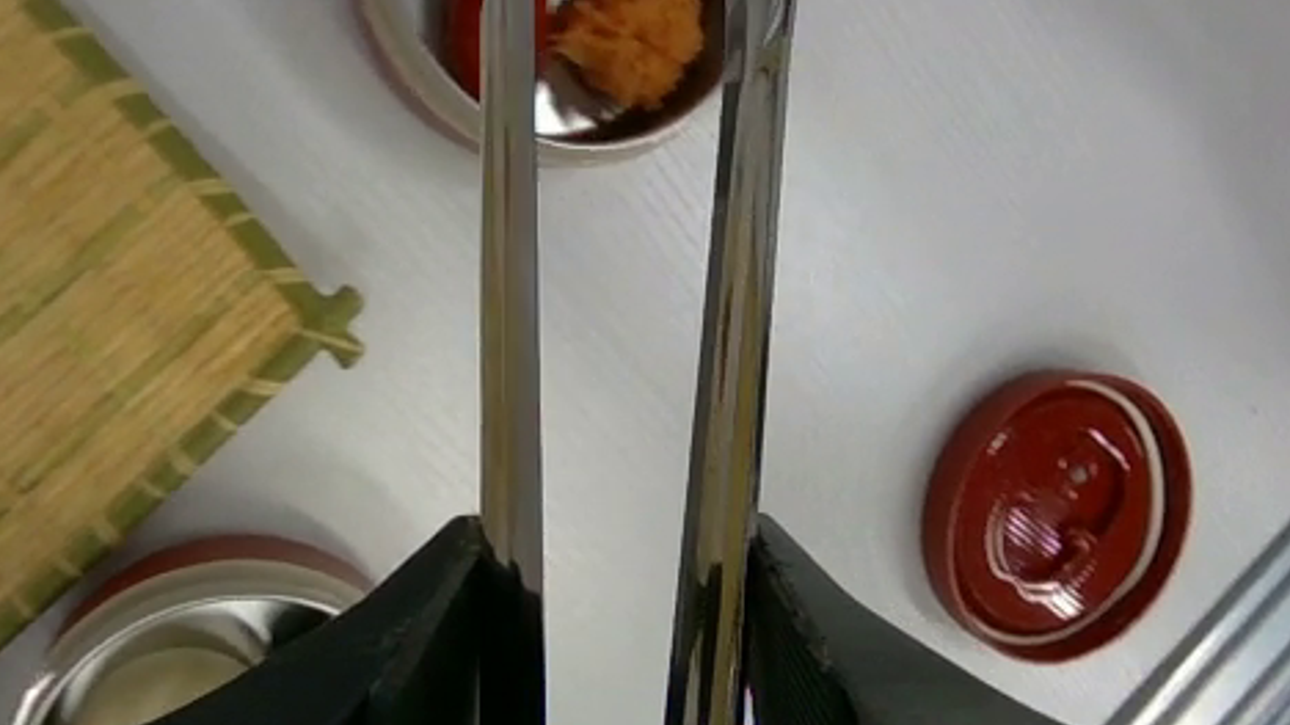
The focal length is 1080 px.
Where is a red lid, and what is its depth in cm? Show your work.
Position in the image: (1059, 492)
Opposite edges: (1057, 373), (1057, 660)
Span in the image = 660 - 373 = 287 px
Real span ≈ 11.7 cm
Depth = focal length × real span / span in the image = 1080 × 11.7 / 287 = 44.0 cm
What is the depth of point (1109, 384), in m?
0.414
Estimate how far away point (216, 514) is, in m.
0.326
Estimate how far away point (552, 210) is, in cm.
34.7
